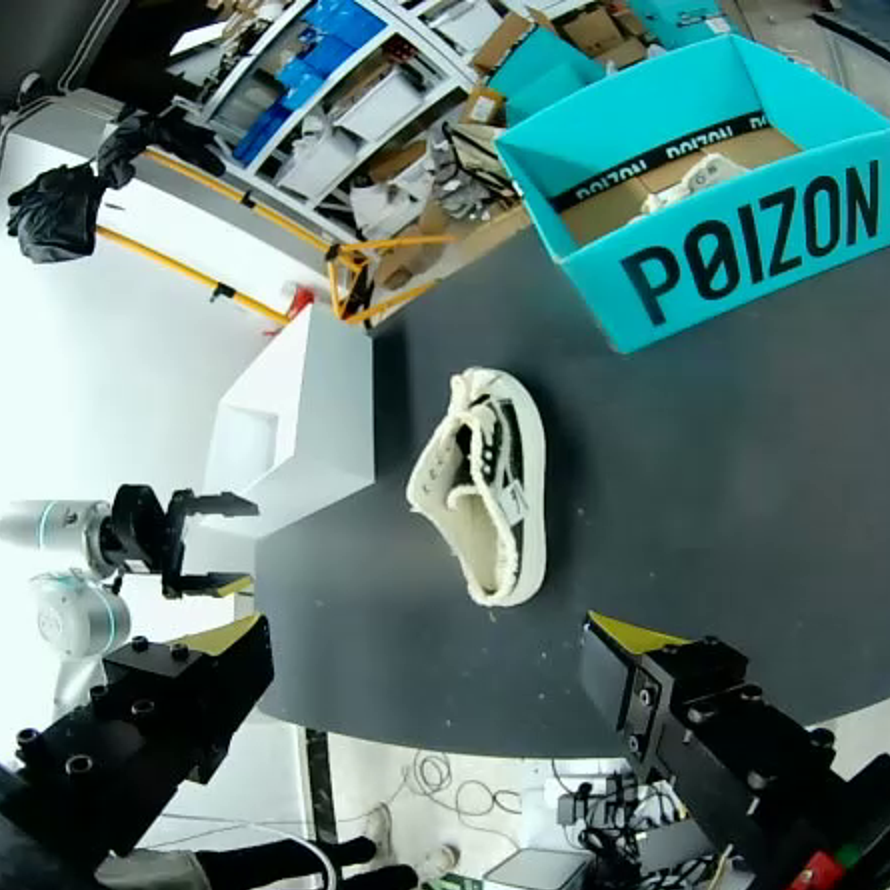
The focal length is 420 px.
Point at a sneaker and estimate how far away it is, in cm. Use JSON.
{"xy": [487, 481], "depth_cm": 37.9}
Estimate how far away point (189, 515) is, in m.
0.44
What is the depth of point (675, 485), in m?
0.33
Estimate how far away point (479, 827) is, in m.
1.05
